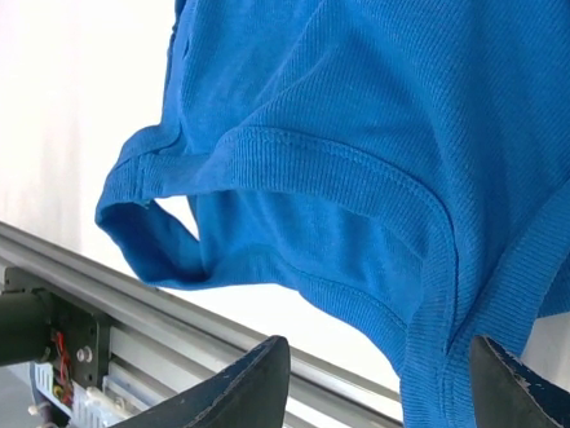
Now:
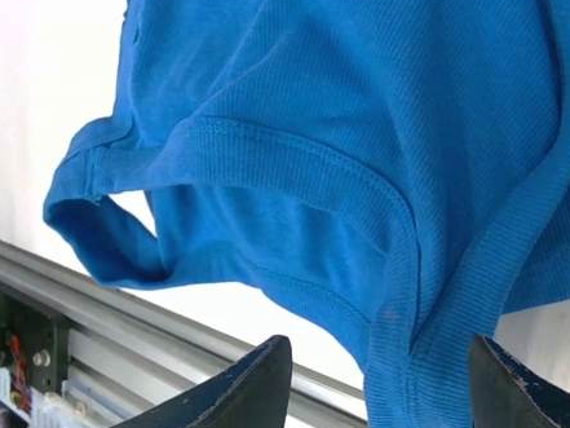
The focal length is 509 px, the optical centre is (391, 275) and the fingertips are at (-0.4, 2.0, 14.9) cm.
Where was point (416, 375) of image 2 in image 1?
[453, 375]
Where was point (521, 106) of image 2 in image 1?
[558, 117]
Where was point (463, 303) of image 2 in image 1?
[499, 306]
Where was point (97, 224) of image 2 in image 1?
[143, 226]
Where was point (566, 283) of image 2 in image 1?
out of view
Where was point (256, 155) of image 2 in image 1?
[301, 163]
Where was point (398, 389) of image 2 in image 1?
[434, 389]
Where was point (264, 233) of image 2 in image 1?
[304, 237]
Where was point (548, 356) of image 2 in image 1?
out of view
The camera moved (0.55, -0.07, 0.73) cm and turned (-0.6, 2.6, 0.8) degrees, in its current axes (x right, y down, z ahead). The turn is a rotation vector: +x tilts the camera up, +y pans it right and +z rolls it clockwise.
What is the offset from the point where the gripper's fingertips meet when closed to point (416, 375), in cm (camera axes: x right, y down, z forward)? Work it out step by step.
Match in image 1: (453, 375)
Lens distortion: small
With the camera's turn undone = (453, 375) rotated by (0.6, -2.6, -0.8) degrees = (431, 368)
Shift in x = 431 - 416 = 15 px
Pixels from centre = 431 - 391 = 40 px
Depth = (focal length * move right - pixels from centre * move ahead) / shift = (509 * 0.55 - 40 * 0.73) / 15 = (279.95 - 29.2) / 15 = 250.75 / 15 = 16.7 cm
Right of the camera = (x - centre x) * depth / focal length = (416 - 391) * 16.7 / 509 = 0.8 cm
Down from the camera = (y - centre y) * depth / focal length = (375 - 275) * 16.7 / 509 = 3.3 cm
From the fingertips = (right, down, depth) - fingertips = (0.8, 3.3, 16.7) - (-0.4, 2.0, 14.9) = (1.2, 1.3, 1.8) cm
Between the fingers? no
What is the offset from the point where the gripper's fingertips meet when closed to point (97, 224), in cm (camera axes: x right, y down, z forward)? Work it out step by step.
Match in image 1: (143, 226)
Lens distortion: small, but the parallax is too slight for a reliable depth
Estimated depth ≈ 27.5 cm
Right of the camera ≈ -16.1 cm
Down from the camera ≈ -2.8 cm
From the fingertips = (right, down, depth) - fingertips = (-16.1, -2.8, 27.5) - (-0.4, 2.0, 14.9) = (-15.7, -4.8, 12.6) cm
Between the fingers? no
